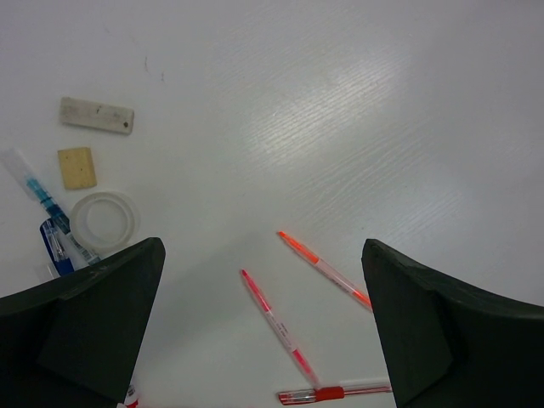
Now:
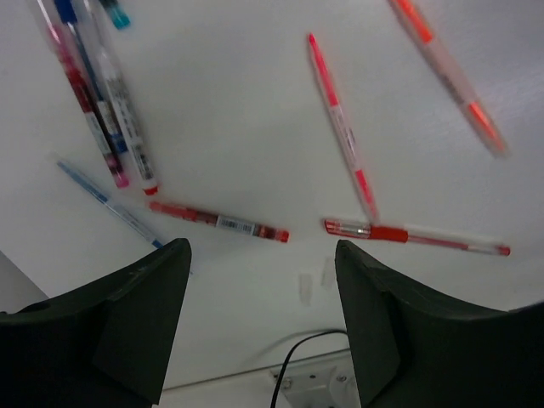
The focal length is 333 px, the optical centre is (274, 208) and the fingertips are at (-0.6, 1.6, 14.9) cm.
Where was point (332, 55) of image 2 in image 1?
[259, 279]
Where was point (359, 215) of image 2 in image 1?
[304, 383]
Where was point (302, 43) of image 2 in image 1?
[238, 276]
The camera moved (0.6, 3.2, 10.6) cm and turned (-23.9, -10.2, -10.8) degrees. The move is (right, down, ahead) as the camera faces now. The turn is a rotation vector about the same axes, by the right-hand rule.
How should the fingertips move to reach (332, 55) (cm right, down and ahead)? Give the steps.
In image 1: (259, 279)
Lens distortion: small
Without the rotation = (259, 279) rotated by (23.9, 10.2, 10.8) degrees = (319, 140)
Shift in y = 140 − 55 = 85 px
Pixels from centre = 140 − 208 = -68 px
Depth = (focal length × move down − pixels from centre × move ahead) ÷ shift = (333 × 3.2 − (-68) × 10.6) ÷ 85 = (1065.6 − (-720.8)) ÷ 85 = 1786.4 ÷ 85 = 21.0 cm
Right of the camera = (x − centre x) × depth ÷ focal length = (332 − 274) × 21.0 ÷ 333 = 3.7 cm
Down from the camera = (y − centre y) × depth ÷ focal length = (55 − 208) × 21.0 ÷ 333 = -9.6 cm
From the fingertips = (right, down, depth) − fingertips = (3.7, -9.6, 21.0) − (-0.6, 1.6, 14.9) = (4.3, -11.2, 6.1) cm
Between the fingers? no
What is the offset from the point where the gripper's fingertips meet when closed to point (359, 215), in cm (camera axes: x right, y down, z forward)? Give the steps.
In image 1: (304, 383)
Lens distortion: small, but the parallax is too slight for a reliable depth
Depth by eye ≈ 25.8 cm
Right of the camera = (x − centre x) × depth ÷ focal length = (359 − 274) × 25.8 ÷ 333 = 6.6 cm
Down from the camera = (y − centre y) × depth ÷ focal length = (215 − 208) × 25.8 ÷ 333 = 0.5 cm
From the fingertips = (right, down, depth) − fingertips = (6.6, 0.5, 25.8) − (-0.6, 1.6, 14.9) = (7.2, -1.1, 10.9) cm
Between the fingers? no
